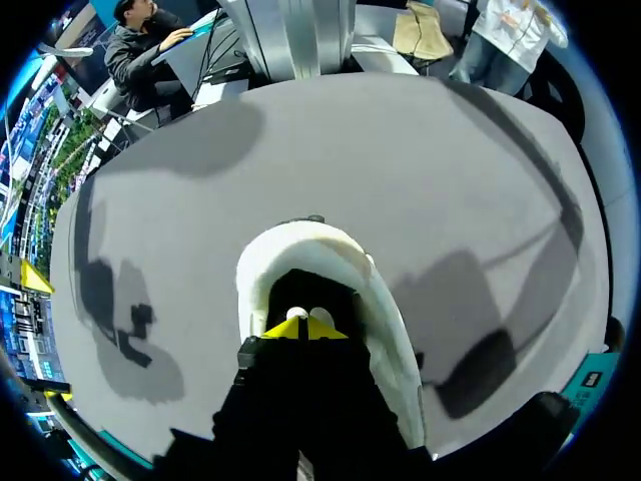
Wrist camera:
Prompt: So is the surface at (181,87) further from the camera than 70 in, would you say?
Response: no

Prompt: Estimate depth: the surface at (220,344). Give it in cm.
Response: about 17.0 cm

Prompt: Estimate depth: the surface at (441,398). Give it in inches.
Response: about 5.3 in

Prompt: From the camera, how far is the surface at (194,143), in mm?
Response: about 231 mm

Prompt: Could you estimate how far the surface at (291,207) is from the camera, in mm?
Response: about 194 mm

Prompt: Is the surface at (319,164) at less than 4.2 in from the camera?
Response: no

